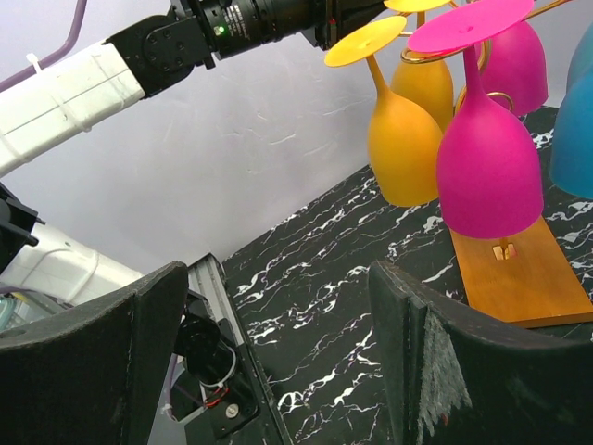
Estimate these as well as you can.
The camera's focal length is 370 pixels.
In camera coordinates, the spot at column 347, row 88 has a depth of 751 millimeters.
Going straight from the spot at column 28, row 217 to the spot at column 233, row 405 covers 345 millimeters.
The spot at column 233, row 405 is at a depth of 501 millimeters.
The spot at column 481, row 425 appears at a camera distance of 67 millimeters.
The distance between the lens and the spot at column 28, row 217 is 380 millimeters.
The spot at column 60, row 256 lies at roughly 370 millimeters from the camera.
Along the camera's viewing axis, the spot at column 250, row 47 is 371 millimeters out.
